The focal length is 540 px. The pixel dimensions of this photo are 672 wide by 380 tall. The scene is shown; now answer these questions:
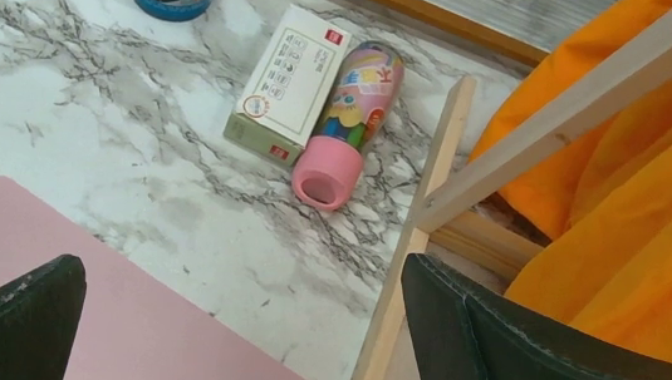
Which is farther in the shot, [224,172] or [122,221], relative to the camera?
[224,172]

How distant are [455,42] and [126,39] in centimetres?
28.3

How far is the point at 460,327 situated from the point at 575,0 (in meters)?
0.555

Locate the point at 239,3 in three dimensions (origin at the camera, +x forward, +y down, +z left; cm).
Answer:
(43.6, -15.2, 7.9)

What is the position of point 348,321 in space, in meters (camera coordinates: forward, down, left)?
(0.362, 0.087, -0.007)

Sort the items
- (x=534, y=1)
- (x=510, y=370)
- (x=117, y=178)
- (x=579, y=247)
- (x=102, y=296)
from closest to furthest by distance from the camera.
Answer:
1. (x=510, y=370)
2. (x=579, y=247)
3. (x=102, y=296)
4. (x=117, y=178)
5. (x=534, y=1)

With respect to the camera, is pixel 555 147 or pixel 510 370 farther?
pixel 555 147

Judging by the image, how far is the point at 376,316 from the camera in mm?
362

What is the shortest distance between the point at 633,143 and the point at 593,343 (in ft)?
0.825

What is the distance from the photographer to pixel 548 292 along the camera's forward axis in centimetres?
26.0

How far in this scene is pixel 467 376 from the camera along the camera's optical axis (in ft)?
0.349

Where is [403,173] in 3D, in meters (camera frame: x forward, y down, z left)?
(0.424, -0.012, -0.050)

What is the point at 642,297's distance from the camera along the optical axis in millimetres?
173

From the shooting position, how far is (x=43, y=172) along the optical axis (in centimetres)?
33.0

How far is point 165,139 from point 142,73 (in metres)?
0.056

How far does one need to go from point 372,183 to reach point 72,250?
0.214 metres

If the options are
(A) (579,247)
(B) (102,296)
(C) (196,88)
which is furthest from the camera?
(C) (196,88)

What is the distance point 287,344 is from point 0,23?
299 millimetres

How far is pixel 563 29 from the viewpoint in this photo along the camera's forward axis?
1.814ft

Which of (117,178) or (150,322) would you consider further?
(117,178)

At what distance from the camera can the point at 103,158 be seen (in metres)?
0.347

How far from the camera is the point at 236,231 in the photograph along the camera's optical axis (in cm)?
36.0

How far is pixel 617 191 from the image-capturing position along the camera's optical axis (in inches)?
9.34
